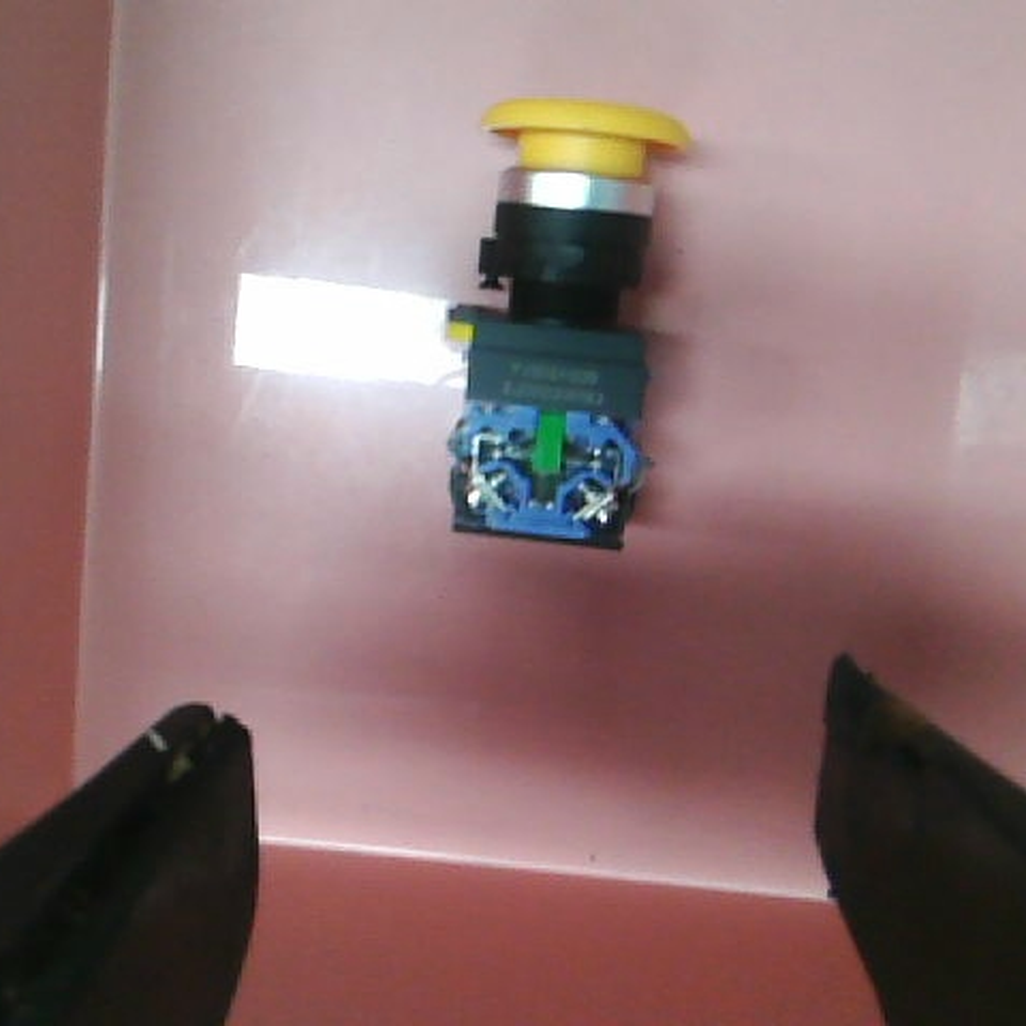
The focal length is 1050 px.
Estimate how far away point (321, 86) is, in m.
0.213
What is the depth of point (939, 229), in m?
0.216
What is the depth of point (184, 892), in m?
0.097
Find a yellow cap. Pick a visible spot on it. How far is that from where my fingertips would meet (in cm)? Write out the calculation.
Where the fingertips would meet: pixel (535, 777), depth ≈ 11.7 cm
Yellow cap: pixel (588, 137), depth ≈ 18.2 cm
Forward = object depth − fingertip depth = 18.2 − 11.7 = 6.5 cm
Right of the fingertips ≈ 1.1 cm
Down from the fingertips ≈ -9.2 cm
Distance = √(forward² + right² + down²) = √(6.5² + 1.1² + (-9.2)²) = 11.3 cm
